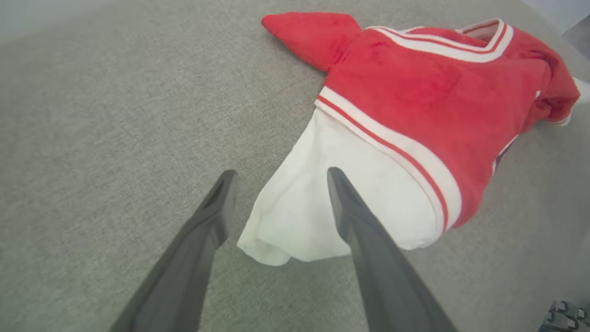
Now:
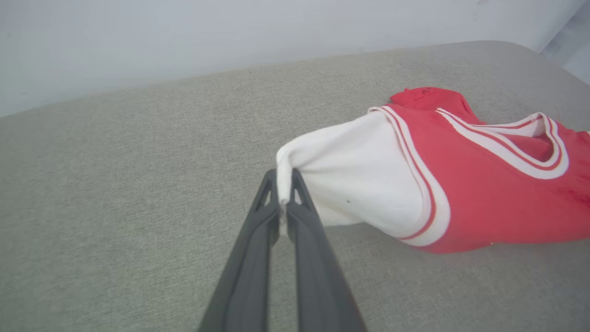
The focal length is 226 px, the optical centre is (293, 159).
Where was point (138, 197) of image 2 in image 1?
out of view
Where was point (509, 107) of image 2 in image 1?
[407, 18]
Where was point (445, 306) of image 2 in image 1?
[346, 312]
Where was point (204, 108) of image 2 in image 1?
out of view
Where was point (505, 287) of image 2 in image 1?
[414, 259]
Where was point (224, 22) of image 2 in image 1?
out of view
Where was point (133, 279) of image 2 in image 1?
out of view
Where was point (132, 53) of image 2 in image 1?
out of view
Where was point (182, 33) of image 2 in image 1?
out of view
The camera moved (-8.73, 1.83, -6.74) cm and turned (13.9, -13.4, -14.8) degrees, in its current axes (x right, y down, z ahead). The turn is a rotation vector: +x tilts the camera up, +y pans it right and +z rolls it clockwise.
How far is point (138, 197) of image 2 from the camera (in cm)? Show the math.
Same point in image 1: out of view, so can't triangulate
Estimated depth: about 21.1 cm
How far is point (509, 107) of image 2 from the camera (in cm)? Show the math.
Same point in image 1: (407, 18)
Lens distortion: too large to triangulate
Estimated depth: about 30.6 cm
